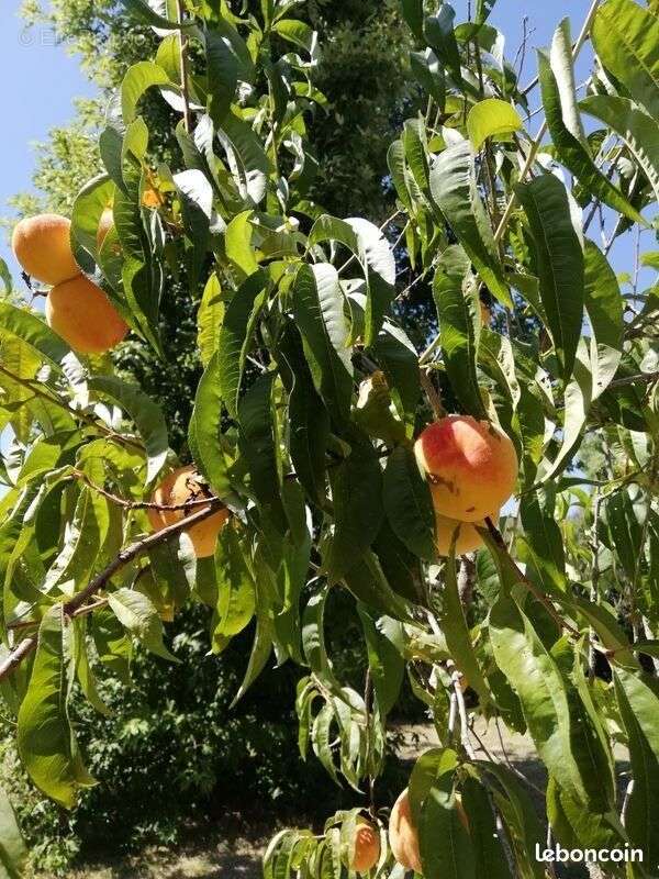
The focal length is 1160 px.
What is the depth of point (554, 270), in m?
0.671
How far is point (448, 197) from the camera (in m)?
0.684
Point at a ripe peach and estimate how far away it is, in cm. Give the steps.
Location: (467, 467)
Endpoints: (440, 419), (493, 515)
Size in the image = √((493 - 440)² + (515 - 419)²) = 110 px
True size ≈ 7.4 cm
Distance = focal length · true size / size in the image = 1160 · 7.4 / 110 = 78.0 cm
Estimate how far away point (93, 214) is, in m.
0.876
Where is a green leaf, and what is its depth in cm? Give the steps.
Location: (542, 699)
Endpoints: (500, 598), (588, 800)
Size in the image = √((588 - 500)² + (800 - 598)²) = 220 px
True size ≈ 13.7 cm
Distance = focal length · true size / size in the image = 1160 · 13.7 / 220 = 72.2 cm
